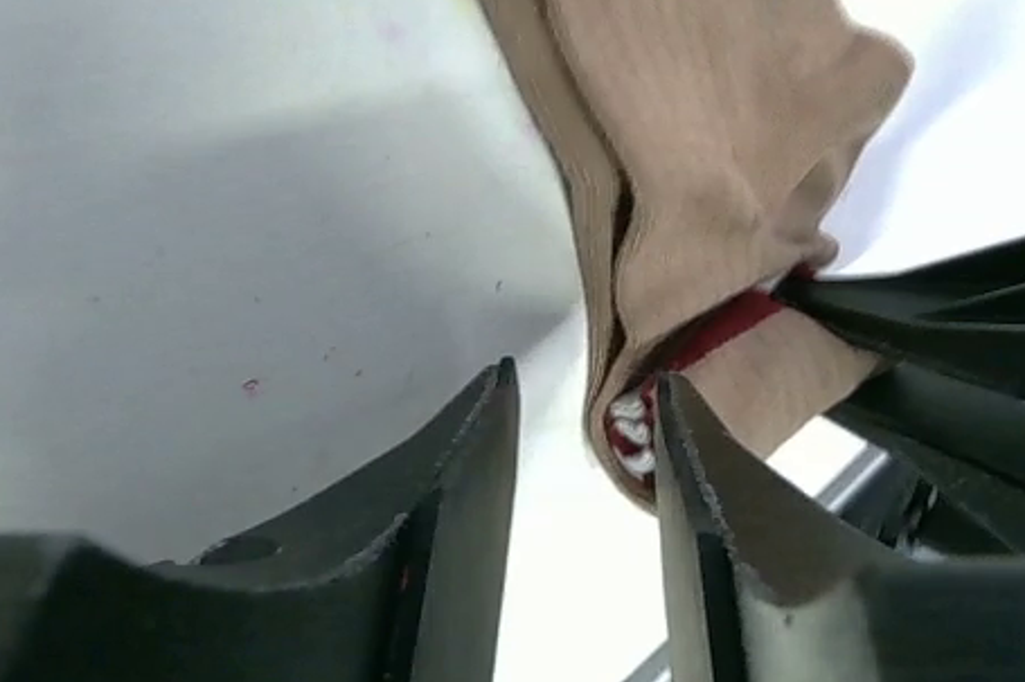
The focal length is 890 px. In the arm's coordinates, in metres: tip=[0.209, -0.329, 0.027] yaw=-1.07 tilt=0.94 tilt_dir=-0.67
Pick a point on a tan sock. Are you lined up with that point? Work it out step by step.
Tan sock: at (717, 75)
Going straight down, the gripper lands at: (512, 348)
Gap right in the image ≈ 0.050 m
Gap up in the image ≈ 0.040 m
Image right, in the arm's axes = (cos(yaw), sin(yaw)) = (cos(-1.07), sin(-1.07)) = (0.480, -0.877)
Image up, in the arm's axes = (-sin(yaw), cos(yaw)) = (0.877, 0.480)
Move = gap right × image right + gap up × image up = 0.050 × (0.480, -0.877) + 0.040 × (0.877, 0.480) = (0.059, -0.025) m
New position = tip + move = (0.209, -0.329) + (0.059, -0.025) = (0.268, -0.354) m
Length of the move = √(0.059² + (-0.025)²) = 0.064 m
Lined up (within 0.02 m)? 0.064 ≥ 0.02, so no
